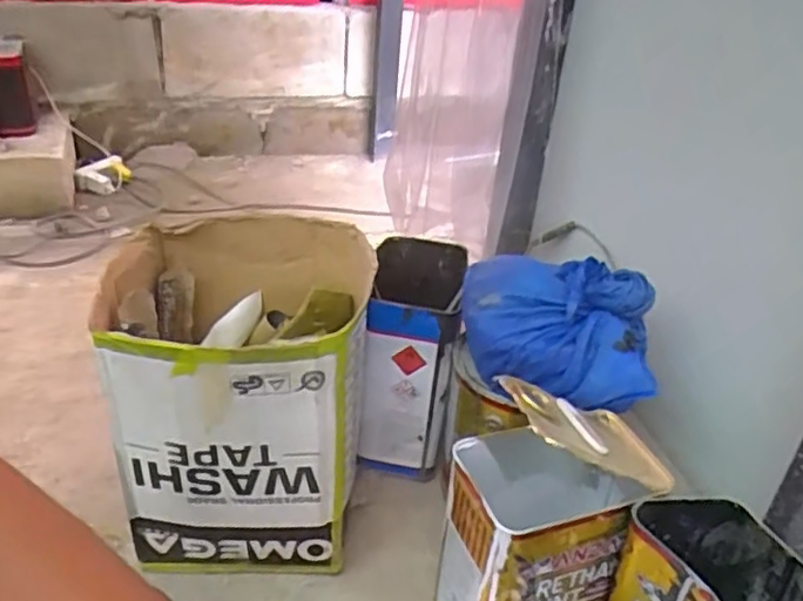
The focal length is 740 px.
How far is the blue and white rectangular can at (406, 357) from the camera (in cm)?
92.2
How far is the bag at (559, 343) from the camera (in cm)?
73.2
